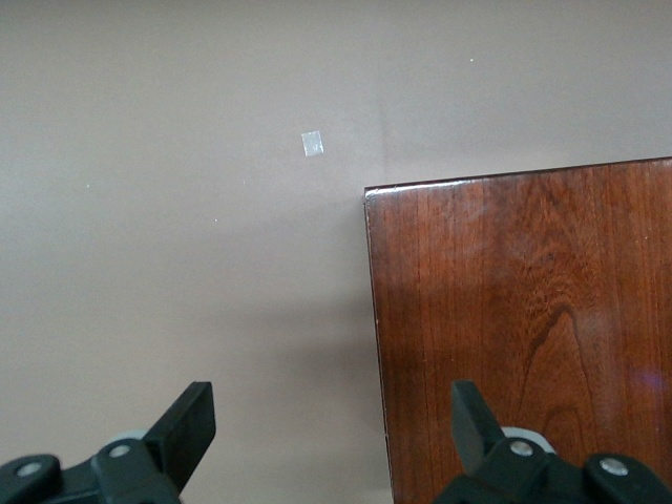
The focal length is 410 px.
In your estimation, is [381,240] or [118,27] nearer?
[381,240]

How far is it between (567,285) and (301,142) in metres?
0.359

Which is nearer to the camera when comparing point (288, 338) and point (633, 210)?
point (633, 210)

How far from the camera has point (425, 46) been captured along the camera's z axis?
1.703ft

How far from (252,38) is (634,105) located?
1.639 ft

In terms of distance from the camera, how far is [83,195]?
21.98 inches

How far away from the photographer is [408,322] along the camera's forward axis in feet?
1.132

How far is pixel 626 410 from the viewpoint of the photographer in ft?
1.140

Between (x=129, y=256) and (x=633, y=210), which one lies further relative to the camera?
(x=129, y=256)

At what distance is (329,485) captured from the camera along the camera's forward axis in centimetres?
58.8

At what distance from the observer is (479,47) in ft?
1.695

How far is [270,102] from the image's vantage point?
53.5cm

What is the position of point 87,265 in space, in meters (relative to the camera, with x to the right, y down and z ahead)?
(-0.354, 0.012, 0.569)

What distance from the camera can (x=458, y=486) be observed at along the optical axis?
8.5cm

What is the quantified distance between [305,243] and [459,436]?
430 mm

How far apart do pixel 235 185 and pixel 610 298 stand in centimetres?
44.3

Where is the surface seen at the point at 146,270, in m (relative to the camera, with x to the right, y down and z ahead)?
(-0.269, 0.019, 0.566)

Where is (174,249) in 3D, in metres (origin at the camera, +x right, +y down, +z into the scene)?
(-0.227, -0.010, 0.561)

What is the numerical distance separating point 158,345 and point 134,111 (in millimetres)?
324

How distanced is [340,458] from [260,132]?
46.9cm

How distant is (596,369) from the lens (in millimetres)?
344
